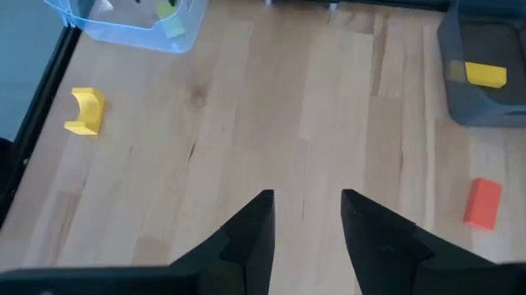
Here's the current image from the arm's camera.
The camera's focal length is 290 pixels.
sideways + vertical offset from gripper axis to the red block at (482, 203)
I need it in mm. 238 to the right; 127 down
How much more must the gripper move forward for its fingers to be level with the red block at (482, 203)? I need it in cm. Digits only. 21.8
